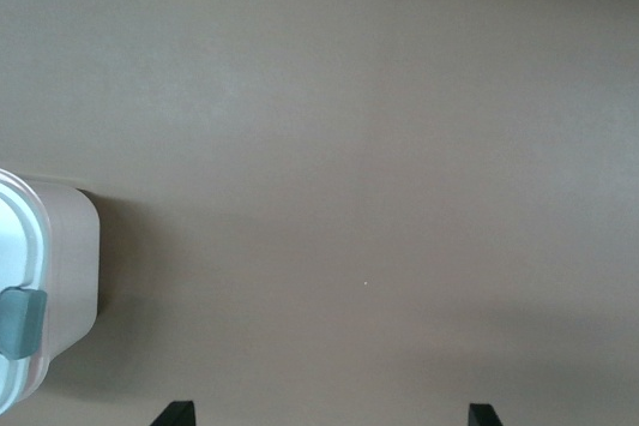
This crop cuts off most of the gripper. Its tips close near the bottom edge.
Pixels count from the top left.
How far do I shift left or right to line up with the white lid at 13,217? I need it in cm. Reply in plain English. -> The left/right gap between the gripper fingers and the white lid at 13,217 measures 30.7 cm to the left.
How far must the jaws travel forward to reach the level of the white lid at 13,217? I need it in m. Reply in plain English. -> Ignoring sideways offset, the white lid at 13,217 is ahead of the fingertips along the approach axis by 0.263 m.
